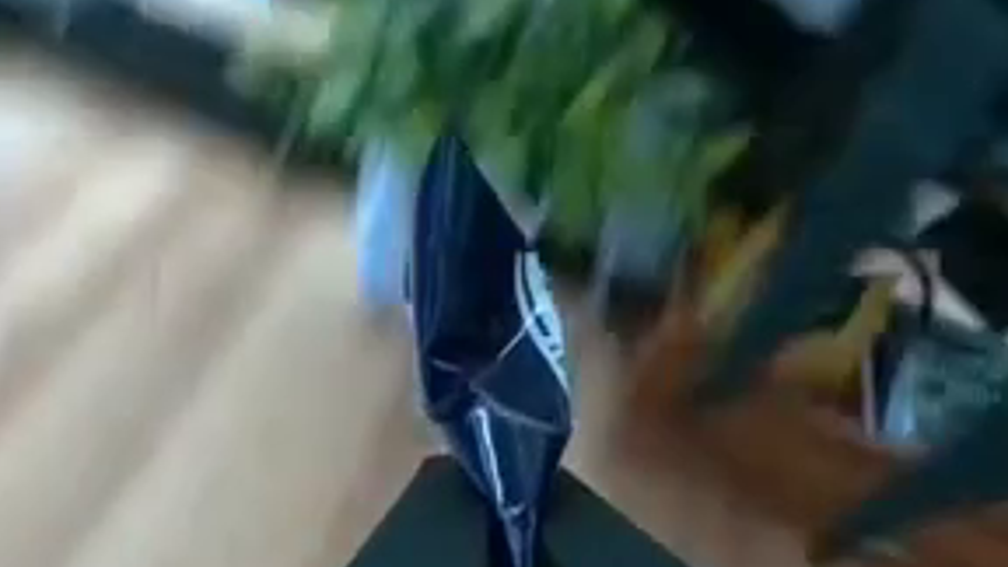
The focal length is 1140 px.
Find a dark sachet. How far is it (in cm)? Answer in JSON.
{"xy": [488, 320], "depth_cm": 11.0}
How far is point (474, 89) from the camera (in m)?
0.38
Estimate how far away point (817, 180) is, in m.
0.19
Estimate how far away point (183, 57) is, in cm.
53.8
